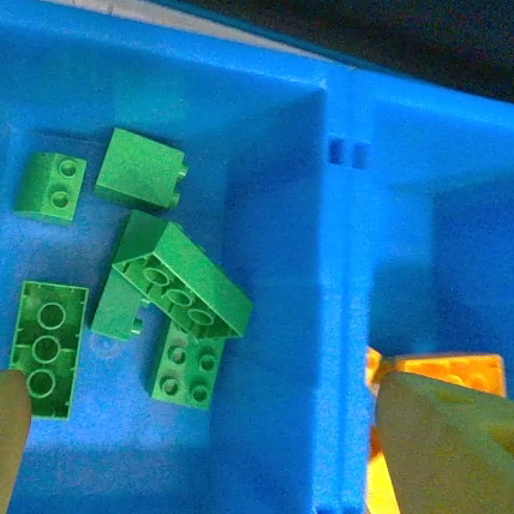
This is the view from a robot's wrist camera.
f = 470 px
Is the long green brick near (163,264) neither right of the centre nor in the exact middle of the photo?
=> yes
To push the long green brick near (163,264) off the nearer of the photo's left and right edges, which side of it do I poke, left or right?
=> right
